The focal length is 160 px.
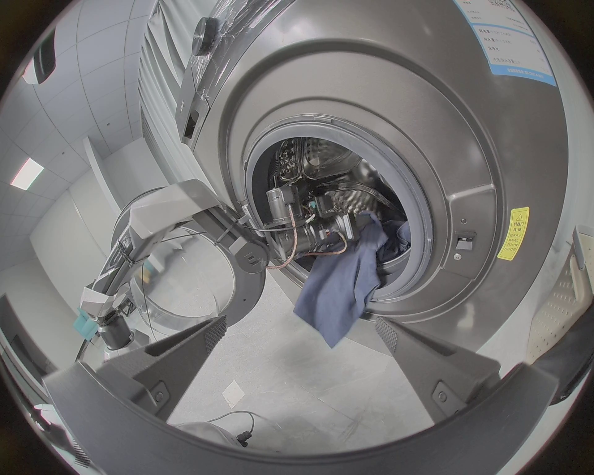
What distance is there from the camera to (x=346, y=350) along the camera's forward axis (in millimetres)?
463

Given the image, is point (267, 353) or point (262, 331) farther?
point (262, 331)

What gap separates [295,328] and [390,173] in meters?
0.670

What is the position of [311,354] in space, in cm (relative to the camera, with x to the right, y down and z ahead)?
(5.0, 42.5, 49.9)

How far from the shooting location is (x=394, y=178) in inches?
4.91

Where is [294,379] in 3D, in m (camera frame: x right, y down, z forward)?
(-0.011, 0.491, 0.442)

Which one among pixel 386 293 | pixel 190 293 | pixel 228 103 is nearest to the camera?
pixel 228 103

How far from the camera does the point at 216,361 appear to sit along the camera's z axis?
1.968ft

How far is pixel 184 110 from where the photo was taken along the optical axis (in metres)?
0.233

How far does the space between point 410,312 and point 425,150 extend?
0.801 ft

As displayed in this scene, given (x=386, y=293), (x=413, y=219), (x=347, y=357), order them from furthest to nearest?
(x=347, y=357) → (x=386, y=293) → (x=413, y=219)

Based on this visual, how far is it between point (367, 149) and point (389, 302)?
0.238 m

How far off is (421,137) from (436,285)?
174mm

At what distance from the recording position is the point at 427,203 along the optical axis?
118 millimetres

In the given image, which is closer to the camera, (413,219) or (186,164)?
(413,219)

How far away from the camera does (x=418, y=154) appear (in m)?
0.103

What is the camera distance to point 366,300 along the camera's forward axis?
0.258m

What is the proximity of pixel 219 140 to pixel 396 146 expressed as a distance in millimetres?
275

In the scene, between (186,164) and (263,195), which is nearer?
(263,195)

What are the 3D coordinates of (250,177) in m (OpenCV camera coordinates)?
(-0.079, -0.102, 0.259)

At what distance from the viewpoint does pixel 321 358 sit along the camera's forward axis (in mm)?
472

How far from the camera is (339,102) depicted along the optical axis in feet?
0.375

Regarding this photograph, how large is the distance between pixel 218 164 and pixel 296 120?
0.228 metres
